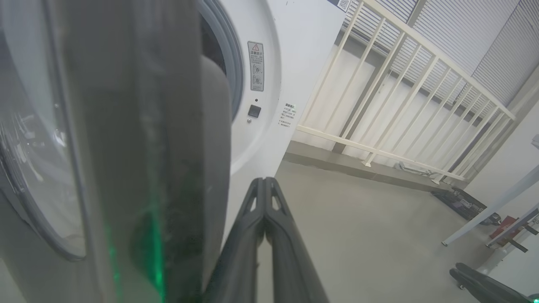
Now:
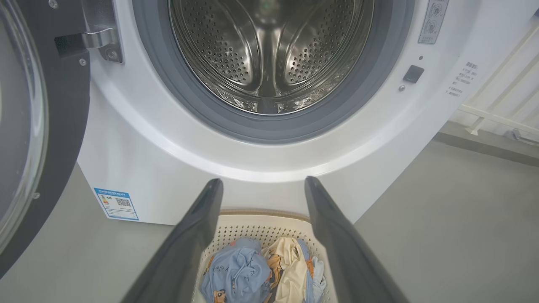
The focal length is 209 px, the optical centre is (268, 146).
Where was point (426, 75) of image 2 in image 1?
[263, 111]
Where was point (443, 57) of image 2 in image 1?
[271, 100]
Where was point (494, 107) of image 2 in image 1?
[379, 144]
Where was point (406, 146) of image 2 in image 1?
[265, 165]
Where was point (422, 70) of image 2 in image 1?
[259, 108]
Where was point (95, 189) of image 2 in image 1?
out of view
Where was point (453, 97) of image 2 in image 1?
[286, 127]
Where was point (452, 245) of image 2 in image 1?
[342, 257]
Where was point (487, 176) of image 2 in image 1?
[378, 199]
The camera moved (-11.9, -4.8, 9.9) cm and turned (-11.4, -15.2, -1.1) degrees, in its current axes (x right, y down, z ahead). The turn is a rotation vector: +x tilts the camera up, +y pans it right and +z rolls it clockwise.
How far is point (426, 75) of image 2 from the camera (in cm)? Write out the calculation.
Match in image 1: (263, 111)
Lens distortion: small
Without the rotation = (263, 111) rotated by (11.4, 15.2, 1.1) degrees = (322, 65)
Parallax in x = 322 - 426 = -104 px
Pixels from centre = 322 - 268 = 54 px
Depth = (focal length × move right - pixels from centre × move ahead) / parallax = (209 × (-11.9) - 54 × 9.9) / (-104) = (-2487.1 - 534.6) / (-104) = -3021.7 / (-104) = 29.1 cm
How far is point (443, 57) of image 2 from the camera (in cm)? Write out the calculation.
Match in image 1: (271, 100)
Lens distortion: too large to triangulate
Depth by eye ≈ 26.1 cm
